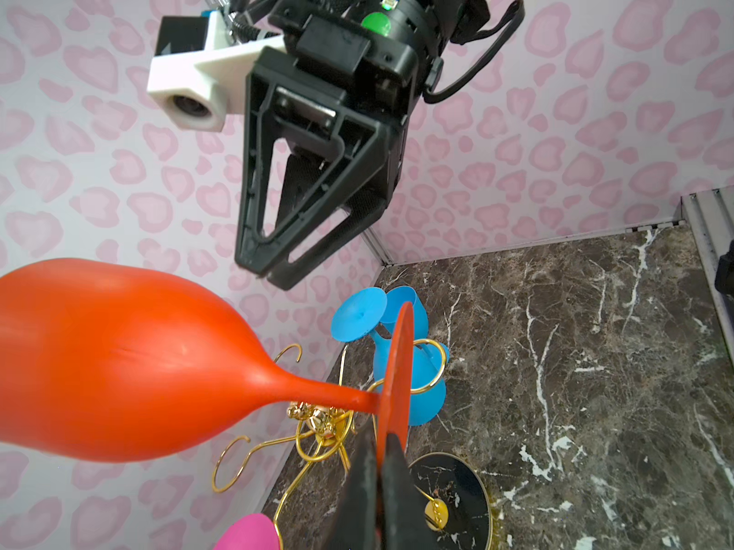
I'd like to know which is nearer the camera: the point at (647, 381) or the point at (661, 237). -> The point at (647, 381).
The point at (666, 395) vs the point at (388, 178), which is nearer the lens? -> The point at (388, 178).
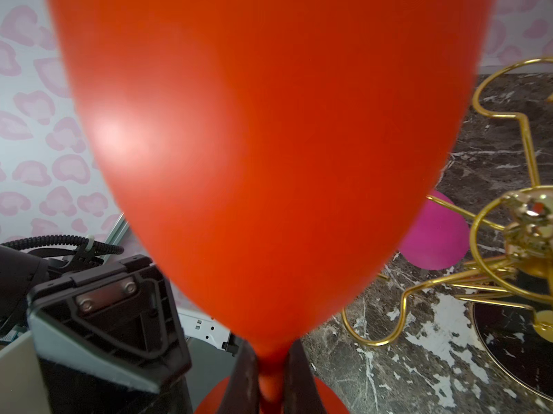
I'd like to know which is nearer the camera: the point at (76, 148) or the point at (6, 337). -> The point at (6, 337).
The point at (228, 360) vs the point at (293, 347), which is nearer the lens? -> The point at (293, 347).
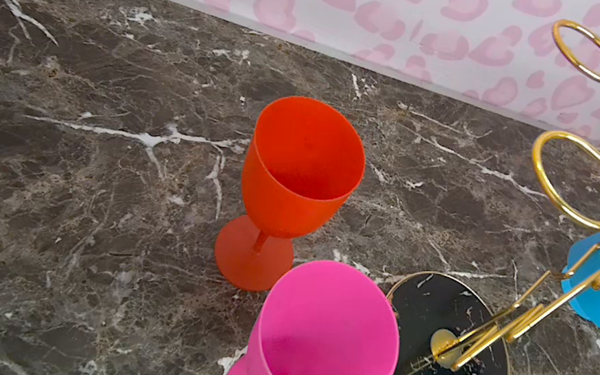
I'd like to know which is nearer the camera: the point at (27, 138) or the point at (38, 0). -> The point at (27, 138).
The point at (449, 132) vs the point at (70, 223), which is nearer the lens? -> The point at (70, 223).
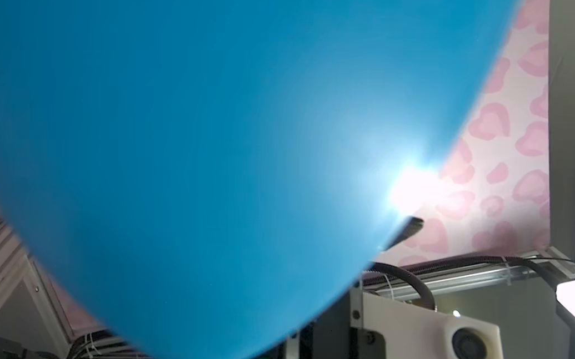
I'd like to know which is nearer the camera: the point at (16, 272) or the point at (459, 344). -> The point at (459, 344).
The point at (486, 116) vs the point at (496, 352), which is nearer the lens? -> The point at (496, 352).
